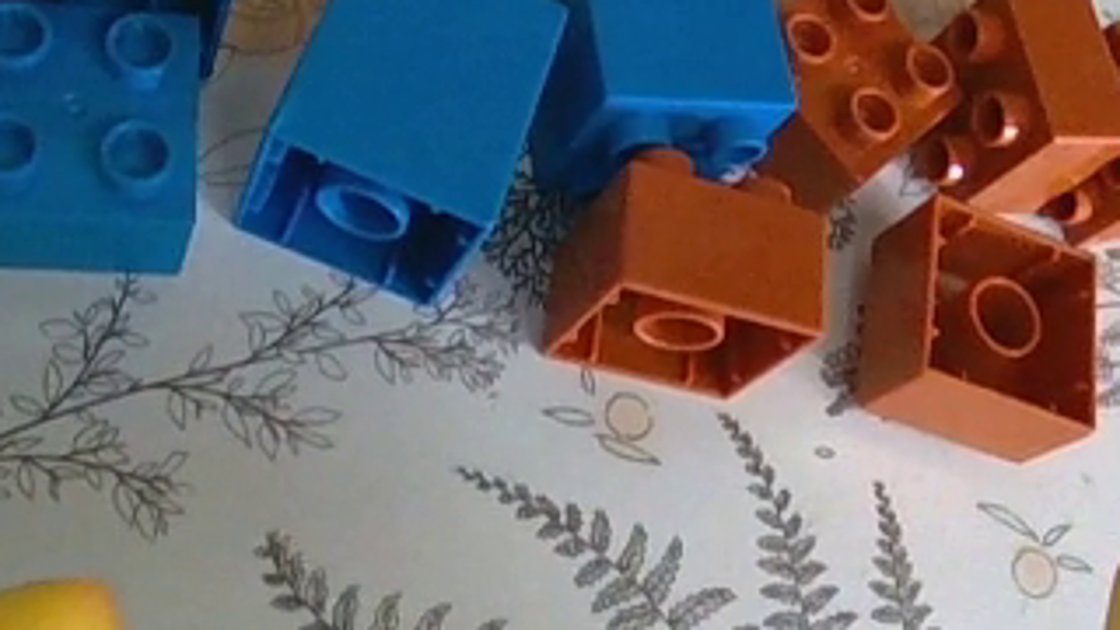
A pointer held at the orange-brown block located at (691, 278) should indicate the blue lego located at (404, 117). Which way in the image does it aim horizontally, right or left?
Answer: left
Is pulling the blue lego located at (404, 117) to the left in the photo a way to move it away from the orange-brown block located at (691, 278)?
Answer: yes
